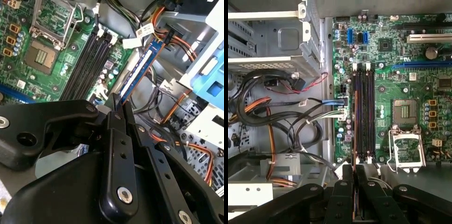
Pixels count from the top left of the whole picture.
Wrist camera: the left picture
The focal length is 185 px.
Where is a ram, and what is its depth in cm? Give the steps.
Pixel: (141, 70)
Edges: (121, 97), (158, 40)
Apparent size = √((158 - 121)² + (97 - 40)²) = 68 px
Actual size ≈ 5.3 cm
Depth = focal length · actual size / apparent size = 185 · 5.3 / 68 = 14.4 cm
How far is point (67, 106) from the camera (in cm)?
10.1
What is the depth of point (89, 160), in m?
0.080
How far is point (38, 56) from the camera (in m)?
0.279
